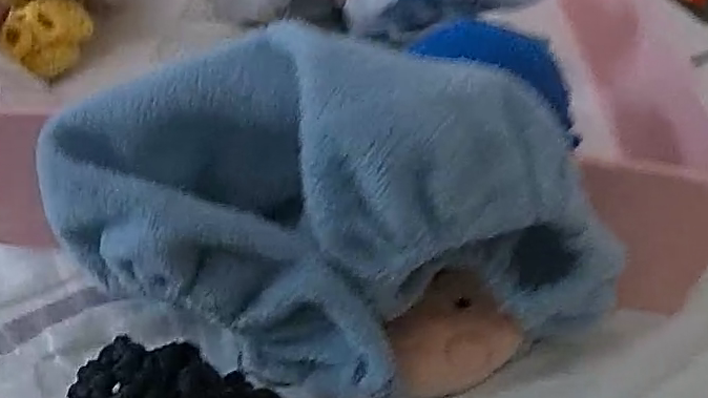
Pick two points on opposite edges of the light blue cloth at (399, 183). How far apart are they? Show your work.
True span ≈ 7.9 cm
Endpoints: (143, 296), (553, 116)
Span in the image = √((553 − 143)² + (296 − 116)²) = 448 px
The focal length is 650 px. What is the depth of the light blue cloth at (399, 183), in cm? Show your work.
Depth = focal length × true span / span in the image = 650 × 7.9 / 448 = 11.5 cm
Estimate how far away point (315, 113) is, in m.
0.10
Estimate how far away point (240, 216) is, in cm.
10.4
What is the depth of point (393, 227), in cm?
9.8
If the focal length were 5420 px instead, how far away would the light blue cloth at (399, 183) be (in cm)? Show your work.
Depth = focal length × true span / span in the image = 5420 × 7.9 / 448 = 95.6 cm
